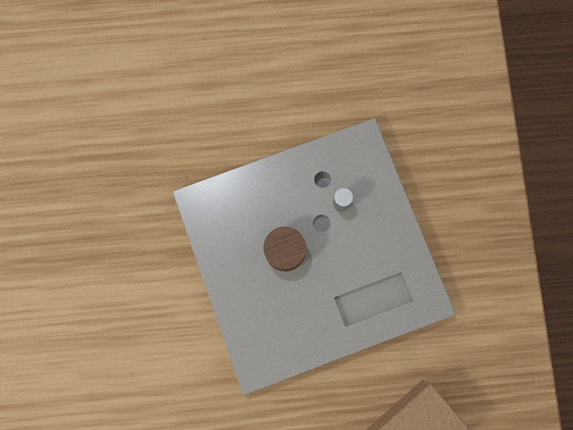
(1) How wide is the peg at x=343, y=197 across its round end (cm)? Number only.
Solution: 1.3
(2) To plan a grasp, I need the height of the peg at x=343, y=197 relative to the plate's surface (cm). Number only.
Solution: 2.3
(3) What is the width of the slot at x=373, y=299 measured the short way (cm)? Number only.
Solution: 2.3
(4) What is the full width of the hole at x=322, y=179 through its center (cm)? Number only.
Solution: 1.3
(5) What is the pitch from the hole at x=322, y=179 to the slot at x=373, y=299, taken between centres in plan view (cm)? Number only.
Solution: 9.7
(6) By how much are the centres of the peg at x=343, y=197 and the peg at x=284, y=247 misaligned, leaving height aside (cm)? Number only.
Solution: 5.6
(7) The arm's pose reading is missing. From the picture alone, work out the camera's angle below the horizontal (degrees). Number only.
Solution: 80
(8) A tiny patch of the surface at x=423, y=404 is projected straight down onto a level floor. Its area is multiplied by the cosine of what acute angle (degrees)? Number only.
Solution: 0
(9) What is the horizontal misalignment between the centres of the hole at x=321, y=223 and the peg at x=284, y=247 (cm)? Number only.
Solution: 3.4
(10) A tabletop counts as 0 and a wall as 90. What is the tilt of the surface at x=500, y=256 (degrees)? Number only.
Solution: 0
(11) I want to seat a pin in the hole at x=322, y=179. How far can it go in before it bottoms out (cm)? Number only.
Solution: 1.0
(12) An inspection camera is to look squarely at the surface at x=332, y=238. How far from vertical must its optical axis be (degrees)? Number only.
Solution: 0
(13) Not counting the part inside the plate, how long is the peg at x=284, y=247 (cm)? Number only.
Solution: 2.2
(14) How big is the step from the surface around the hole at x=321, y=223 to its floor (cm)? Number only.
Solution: 0.5
